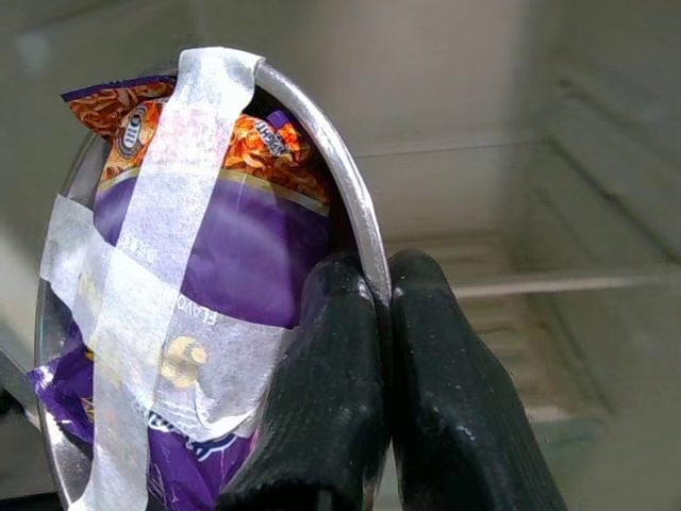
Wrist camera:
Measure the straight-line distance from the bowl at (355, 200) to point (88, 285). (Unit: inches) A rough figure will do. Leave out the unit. 4
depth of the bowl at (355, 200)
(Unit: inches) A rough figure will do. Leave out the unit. 4
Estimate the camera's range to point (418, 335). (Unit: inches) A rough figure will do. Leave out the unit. 3
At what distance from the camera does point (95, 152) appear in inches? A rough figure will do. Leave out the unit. 6
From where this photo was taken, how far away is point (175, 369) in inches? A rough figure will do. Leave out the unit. 5
